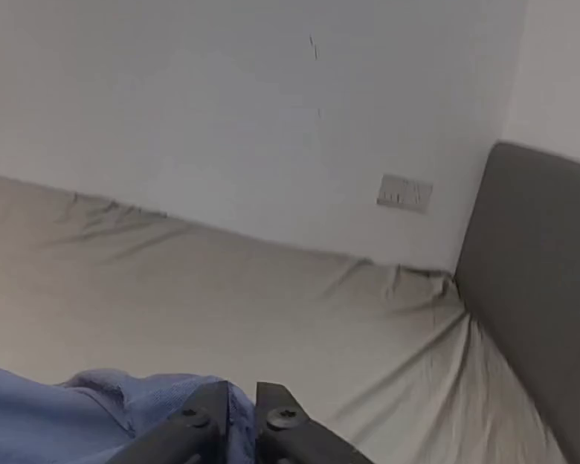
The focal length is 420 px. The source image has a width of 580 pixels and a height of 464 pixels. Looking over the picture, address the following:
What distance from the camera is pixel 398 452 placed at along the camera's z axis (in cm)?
62.5

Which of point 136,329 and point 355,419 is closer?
point 355,419

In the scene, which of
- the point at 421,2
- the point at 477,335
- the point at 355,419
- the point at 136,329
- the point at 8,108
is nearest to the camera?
the point at 355,419

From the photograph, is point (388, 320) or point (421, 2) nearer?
point (388, 320)

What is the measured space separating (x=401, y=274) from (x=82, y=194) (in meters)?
1.16

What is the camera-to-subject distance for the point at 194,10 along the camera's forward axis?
121.3 cm

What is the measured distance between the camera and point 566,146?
0.93 m

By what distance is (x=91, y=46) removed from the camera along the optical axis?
4.099 ft

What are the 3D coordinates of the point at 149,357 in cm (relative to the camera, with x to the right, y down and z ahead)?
(-25.2, 23.2, 72.4)

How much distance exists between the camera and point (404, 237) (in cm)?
142.3

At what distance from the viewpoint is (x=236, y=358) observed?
30.96 inches

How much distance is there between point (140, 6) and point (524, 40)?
1292 millimetres

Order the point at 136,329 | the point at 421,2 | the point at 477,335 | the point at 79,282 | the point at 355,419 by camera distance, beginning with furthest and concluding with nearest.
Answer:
1. the point at 421,2
2. the point at 477,335
3. the point at 79,282
4. the point at 136,329
5. the point at 355,419

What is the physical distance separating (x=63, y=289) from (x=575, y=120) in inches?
51.02

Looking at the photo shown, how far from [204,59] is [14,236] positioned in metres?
0.80

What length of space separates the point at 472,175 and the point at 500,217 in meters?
0.26

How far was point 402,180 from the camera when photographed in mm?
1365

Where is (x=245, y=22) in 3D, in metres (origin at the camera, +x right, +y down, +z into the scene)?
(-0.133, -0.663, 1.224)

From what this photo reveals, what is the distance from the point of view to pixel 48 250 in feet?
3.23

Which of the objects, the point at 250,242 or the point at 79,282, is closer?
the point at 79,282

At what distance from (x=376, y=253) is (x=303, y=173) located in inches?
14.81

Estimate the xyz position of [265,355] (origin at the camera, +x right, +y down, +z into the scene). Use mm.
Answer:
(-46, 247, 817)

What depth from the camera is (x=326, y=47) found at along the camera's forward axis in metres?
1.24
